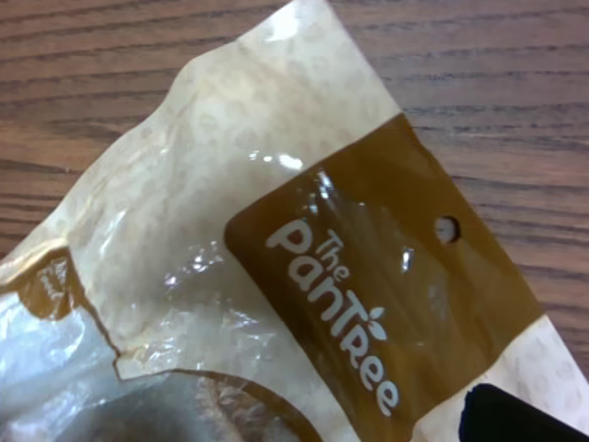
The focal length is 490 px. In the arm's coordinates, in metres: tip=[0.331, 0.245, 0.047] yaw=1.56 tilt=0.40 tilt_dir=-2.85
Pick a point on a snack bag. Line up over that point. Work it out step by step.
Snack bag: pixel (232, 334)
Going straight down, the gripper lands at: (251, 338)
Gap right in the picture ≈ -0.005 m
Gap up in the picture ≈ 0.001 m
Picture right, in the arm's axes = (cos(yaw), sin(yaw)) = (cos(1.56), sin(1.56)) = (0.011, 1.000)
Picture up, in the arm's axes = (-sin(yaw), cos(yaw)) = (-1.000, 0.011)
Move = gap right * picture right + gap up * picture up = -0.005 * (0.011, 1.000) + 0.001 * (-1.000, 0.011) = (-0.001, -0.005) m
New position = tip + move = (0.331, 0.245) + (-0.001, -0.005) = (0.330, 0.240) m
Distance to move = sqrt((-0.001)^2 + (-0.005)^2) = 0.005 m
Lined up already (within 0.02 m)? 0.005 < 0.02, so yes
